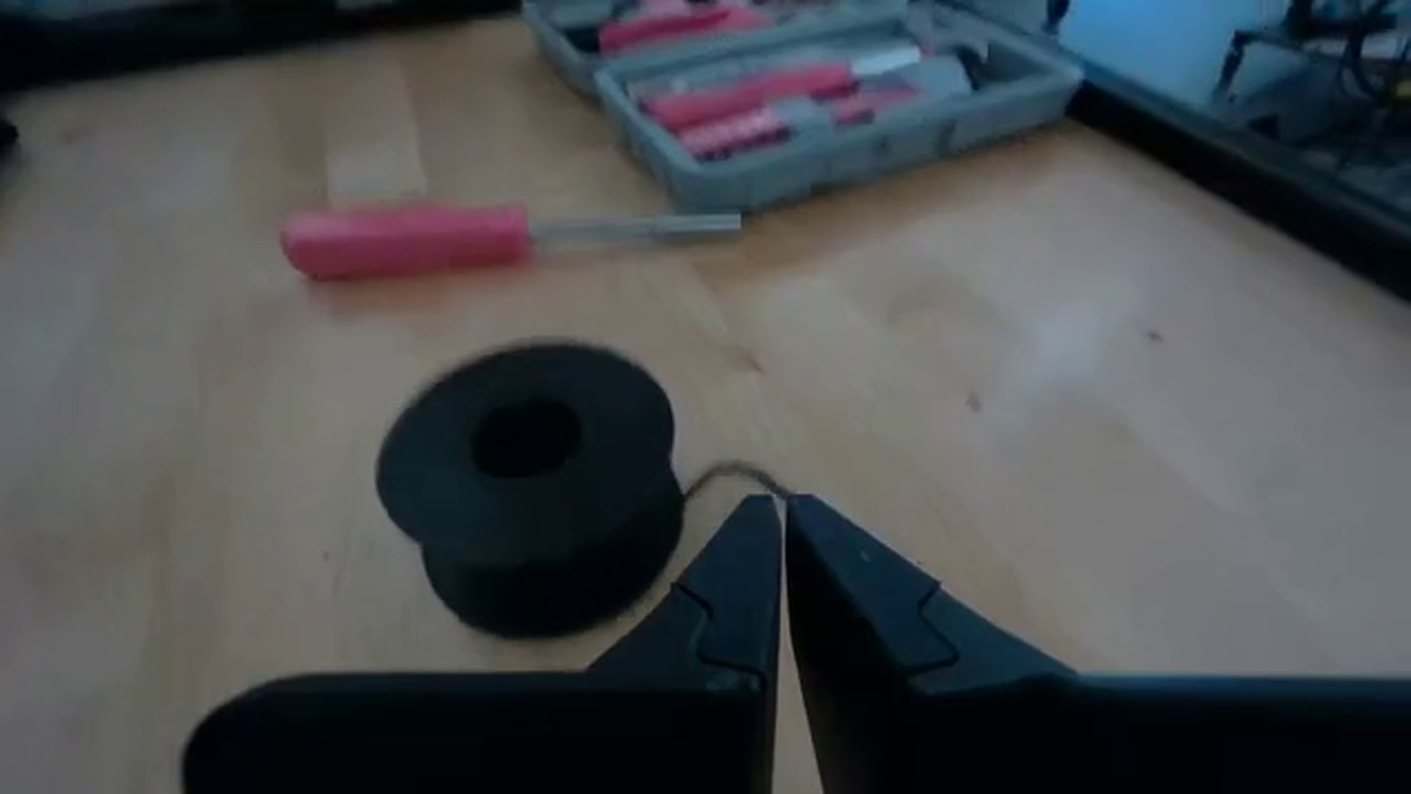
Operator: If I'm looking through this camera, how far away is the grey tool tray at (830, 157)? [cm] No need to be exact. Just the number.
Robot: 28
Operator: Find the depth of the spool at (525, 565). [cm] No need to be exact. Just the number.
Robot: 15
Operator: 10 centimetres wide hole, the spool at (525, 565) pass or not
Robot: yes
